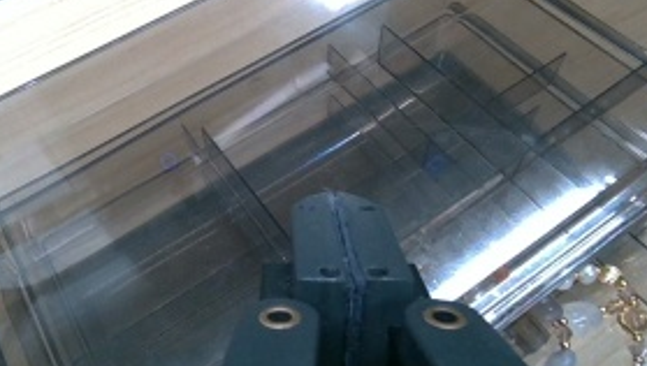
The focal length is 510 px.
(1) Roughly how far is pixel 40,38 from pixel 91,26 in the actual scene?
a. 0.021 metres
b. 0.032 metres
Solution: b.
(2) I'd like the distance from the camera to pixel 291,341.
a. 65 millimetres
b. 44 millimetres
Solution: a.
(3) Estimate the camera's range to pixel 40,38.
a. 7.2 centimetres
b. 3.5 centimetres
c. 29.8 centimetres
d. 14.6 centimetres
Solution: c.
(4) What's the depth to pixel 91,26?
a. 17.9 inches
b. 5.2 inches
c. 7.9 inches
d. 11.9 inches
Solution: d.
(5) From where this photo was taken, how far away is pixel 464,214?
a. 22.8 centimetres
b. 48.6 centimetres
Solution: a.
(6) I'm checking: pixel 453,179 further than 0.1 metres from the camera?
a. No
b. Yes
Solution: b.
